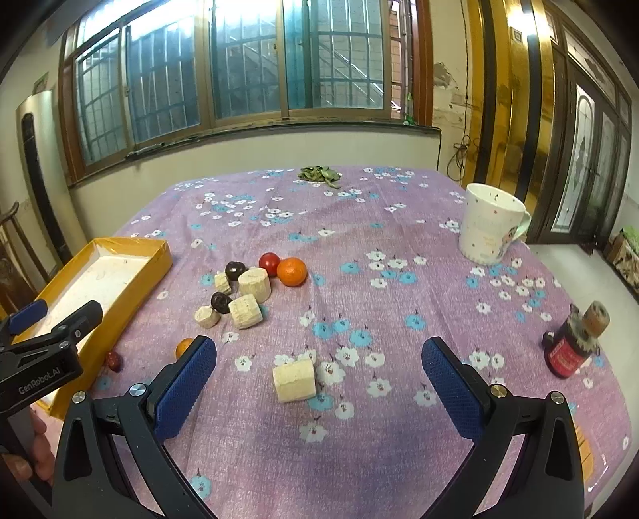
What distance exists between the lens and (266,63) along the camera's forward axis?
1.058 metres

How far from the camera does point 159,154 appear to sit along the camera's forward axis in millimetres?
1163

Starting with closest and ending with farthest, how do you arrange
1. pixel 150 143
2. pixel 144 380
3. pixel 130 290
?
pixel 144 380 → pixel 130 290 → pixel 150 143

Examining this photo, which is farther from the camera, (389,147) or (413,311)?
(389,147)

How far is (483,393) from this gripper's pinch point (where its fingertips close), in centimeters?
8.8

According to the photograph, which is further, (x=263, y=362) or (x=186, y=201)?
(x=186, y=201)

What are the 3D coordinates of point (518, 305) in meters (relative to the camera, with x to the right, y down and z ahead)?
(0.264, 0.052, 0.240)

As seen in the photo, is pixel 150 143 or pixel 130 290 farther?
pixel 150 143

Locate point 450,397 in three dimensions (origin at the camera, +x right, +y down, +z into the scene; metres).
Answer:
(0.051, 0.050, 0.074)

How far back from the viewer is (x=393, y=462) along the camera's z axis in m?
0.131

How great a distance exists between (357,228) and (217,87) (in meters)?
1.426

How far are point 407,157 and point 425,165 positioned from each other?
0.125 m

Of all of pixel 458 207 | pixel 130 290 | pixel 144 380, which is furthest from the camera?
pixel 458 207

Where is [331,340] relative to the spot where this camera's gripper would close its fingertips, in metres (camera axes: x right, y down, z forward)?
(0.012, 0.035, 0.098)

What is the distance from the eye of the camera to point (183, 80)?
3.546 feet

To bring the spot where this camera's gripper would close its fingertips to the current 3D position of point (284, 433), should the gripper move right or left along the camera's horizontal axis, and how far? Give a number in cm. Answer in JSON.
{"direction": "left", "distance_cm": 2.7}

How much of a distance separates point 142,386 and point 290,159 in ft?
4.467

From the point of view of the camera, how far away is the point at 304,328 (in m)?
0.245

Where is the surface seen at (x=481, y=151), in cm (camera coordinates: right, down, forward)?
(97.1, -68.2, 110.3)

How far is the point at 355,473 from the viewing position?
0.420 ft

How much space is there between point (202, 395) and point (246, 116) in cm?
147.3

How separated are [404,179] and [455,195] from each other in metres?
0.157

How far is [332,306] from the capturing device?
26.7cm

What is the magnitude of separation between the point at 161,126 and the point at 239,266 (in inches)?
65.85

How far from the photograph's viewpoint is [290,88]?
1129 mm

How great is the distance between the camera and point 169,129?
4.167 ft

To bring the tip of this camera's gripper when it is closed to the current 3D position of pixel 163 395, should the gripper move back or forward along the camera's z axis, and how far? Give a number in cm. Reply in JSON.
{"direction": "back", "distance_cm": 6.9}
